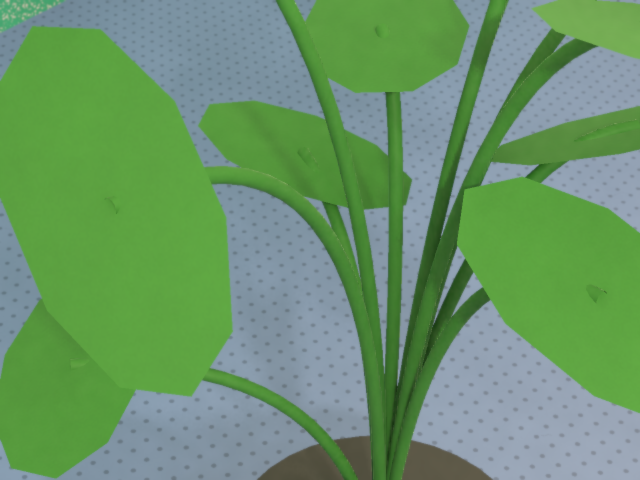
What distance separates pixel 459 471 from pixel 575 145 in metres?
0.161

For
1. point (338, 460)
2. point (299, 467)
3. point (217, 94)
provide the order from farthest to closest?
point (217, 94), point (299, 467), point (338, 460)

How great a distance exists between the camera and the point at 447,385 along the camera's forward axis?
2.116ft

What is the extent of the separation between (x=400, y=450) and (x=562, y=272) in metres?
0.109

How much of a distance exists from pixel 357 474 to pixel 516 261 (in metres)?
0.173

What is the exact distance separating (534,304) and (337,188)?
0.378ft

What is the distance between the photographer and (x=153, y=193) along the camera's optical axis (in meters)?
0.277

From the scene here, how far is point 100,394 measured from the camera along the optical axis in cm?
37.1

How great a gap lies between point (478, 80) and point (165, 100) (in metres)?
0.102

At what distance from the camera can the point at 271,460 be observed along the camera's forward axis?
60.6 cm

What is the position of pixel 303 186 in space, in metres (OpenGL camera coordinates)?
(-0.005, 0.016, -0.424)

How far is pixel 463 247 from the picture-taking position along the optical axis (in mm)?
327

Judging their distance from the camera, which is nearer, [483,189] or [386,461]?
[483,189]

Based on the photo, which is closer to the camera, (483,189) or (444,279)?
(483,189)

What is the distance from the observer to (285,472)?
0.479m

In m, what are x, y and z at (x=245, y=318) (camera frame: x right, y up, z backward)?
(-0.036, -0.038, -0.677)

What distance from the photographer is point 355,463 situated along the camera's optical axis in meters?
0.483

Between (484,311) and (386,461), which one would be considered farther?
(484,311)

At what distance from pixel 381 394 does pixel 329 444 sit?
2.8cm

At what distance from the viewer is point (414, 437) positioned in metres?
0.619

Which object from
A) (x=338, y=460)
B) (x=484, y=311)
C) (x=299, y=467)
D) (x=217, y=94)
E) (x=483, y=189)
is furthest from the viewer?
(x=217, y=94)

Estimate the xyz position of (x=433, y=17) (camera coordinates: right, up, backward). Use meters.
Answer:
(0.031, 0.061, -0.378)

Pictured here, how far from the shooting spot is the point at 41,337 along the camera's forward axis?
0.398m
